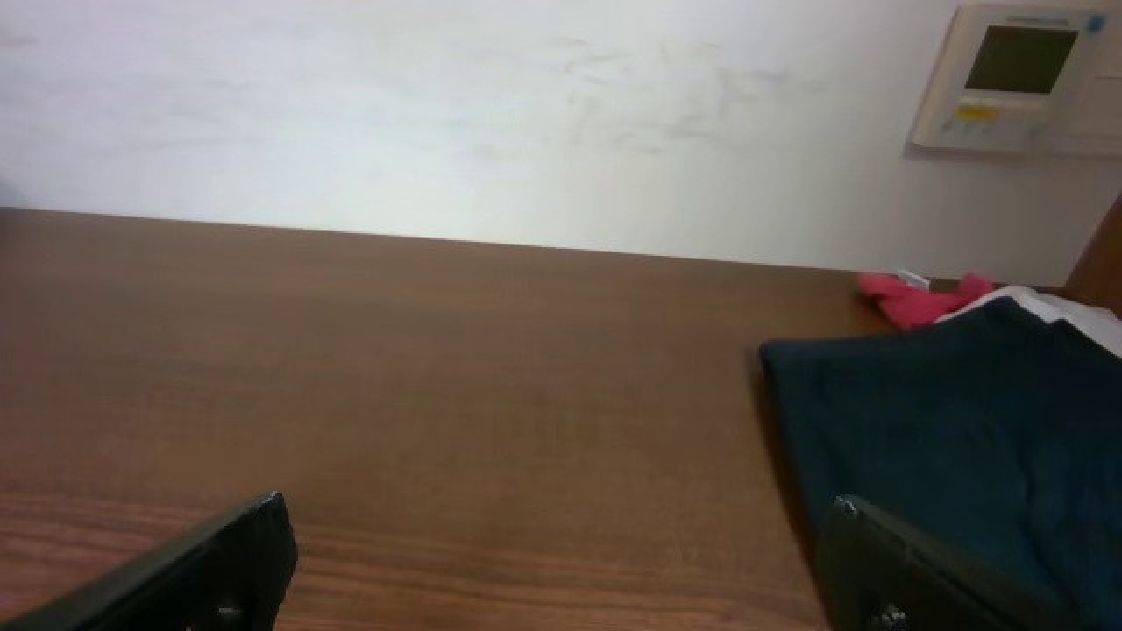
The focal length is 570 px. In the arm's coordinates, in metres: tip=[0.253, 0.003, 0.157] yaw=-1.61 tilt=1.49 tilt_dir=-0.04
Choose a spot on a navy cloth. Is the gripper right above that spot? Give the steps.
Navy cloth: pixel (952, 419)
Where the gripper would land: below the picture
Error right in the picture: about 0.260 m
Error up in the picture: about 0.216 m
Picture right, in the arm's axes = (cos(yaw), sin(yaw)) = (cos(-1.61), sin(-1.61)) = (-0.039, -0.999)
Picture up, in the arm's axes = (-sin(yaw), cos(yaw)) = (0.999, -0.039)
Move = error right * picture right + error up * picture up = 0.260 * (-0.039, -0.999) + 0.216 * (0.999, -0.039) = (0.206, -0.268) m
Target = tip + move = (0.253, 0.003) + (0.206, -0.268) = (0.459, -0.265) m
Length of the move = sqrt(0.206^2 + (-0.268)^2) = 0.338 m
Lined up (within 0.02 m)? 0.338 >= 0.02, so no
